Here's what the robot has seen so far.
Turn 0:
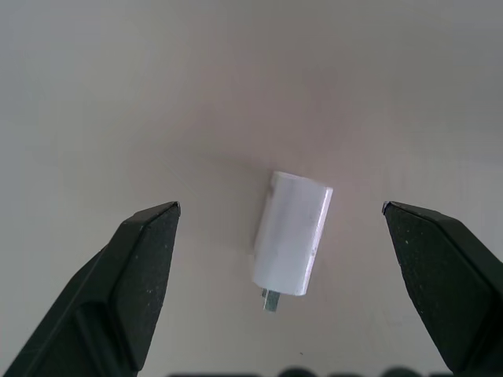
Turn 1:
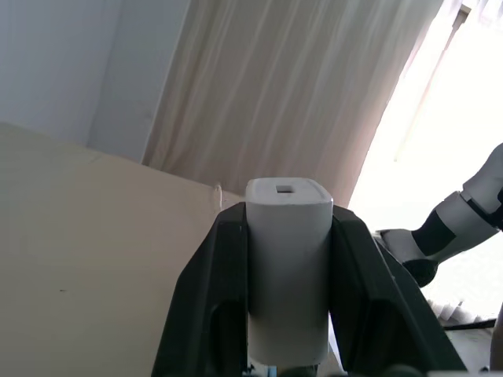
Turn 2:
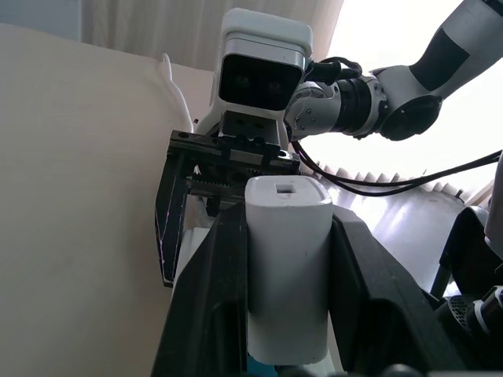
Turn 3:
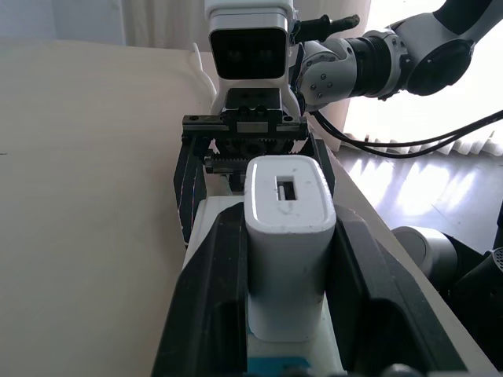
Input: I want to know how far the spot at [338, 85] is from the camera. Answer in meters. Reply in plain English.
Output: 0.281m.
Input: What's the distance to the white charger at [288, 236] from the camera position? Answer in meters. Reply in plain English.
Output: The white charger at [288, 236] sits about 0.072m away.
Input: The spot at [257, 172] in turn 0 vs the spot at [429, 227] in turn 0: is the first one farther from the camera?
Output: Yes
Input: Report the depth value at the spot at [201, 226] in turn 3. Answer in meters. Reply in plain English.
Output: That's 0.135m.
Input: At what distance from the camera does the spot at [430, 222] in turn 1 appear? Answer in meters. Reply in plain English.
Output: It's 0.379m away.
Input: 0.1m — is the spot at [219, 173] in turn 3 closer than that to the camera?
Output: No
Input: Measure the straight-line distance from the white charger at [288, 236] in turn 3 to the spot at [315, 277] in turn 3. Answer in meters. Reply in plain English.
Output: About 0.015m apart.
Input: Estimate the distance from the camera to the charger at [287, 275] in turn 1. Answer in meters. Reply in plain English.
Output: Depth: 0.077m.
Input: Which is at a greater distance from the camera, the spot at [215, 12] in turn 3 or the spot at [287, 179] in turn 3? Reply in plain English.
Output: Probably the spot at [215, 12] in turn 3.
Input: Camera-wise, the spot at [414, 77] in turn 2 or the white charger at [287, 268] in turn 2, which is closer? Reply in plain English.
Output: The white charger at [287, 268] in turn 2 is the nearer one.
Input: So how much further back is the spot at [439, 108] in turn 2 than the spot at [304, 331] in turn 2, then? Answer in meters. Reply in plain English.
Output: It's 0.212m farther away.
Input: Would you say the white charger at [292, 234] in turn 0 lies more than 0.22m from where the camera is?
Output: No
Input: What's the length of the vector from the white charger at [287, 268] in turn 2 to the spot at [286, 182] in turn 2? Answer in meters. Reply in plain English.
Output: That's roughly 0.025m.
